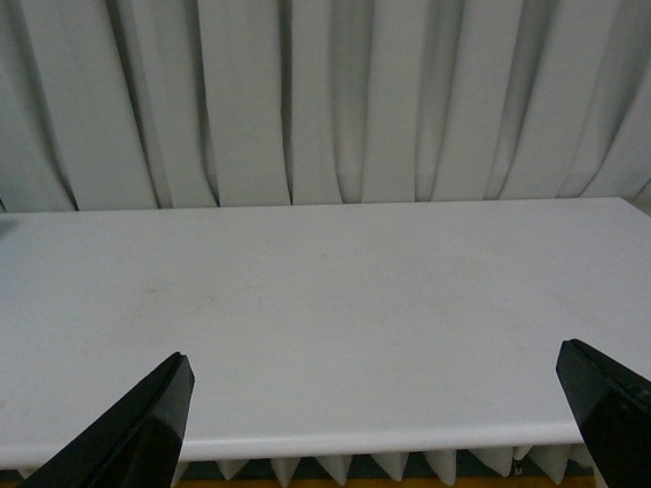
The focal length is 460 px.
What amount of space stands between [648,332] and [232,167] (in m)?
0.567

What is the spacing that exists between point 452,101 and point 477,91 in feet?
0.117

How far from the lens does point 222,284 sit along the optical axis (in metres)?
0.582

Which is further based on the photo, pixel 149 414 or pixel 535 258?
pixel 535 258

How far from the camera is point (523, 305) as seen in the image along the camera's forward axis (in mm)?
542

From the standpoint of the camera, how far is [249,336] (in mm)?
497

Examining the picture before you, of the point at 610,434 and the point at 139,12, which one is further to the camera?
the point at 139,12

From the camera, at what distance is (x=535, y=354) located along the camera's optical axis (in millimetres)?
472

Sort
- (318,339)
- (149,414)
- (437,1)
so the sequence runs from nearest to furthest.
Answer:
(149,414) < (318,339) < (437,1)

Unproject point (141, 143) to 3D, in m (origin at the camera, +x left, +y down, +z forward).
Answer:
(0.275, -0.150, 0.678)

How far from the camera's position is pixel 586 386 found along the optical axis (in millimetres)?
90

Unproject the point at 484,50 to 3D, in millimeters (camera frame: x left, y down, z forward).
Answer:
(-210, -256, 610)

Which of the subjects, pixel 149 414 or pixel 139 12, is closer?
pixel 149 414

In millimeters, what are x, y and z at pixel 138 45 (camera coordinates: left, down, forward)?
(247, -262, 597)

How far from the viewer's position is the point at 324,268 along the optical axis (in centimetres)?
61.2

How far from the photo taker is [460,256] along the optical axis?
0.636 meters

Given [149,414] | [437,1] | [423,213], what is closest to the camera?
[149,414]

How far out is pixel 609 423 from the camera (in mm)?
84

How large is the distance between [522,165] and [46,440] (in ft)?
2.273

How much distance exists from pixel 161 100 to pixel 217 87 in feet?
0.266

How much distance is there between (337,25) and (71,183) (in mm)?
458

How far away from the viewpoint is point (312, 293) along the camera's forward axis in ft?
1.848

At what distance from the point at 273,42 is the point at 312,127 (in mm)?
122
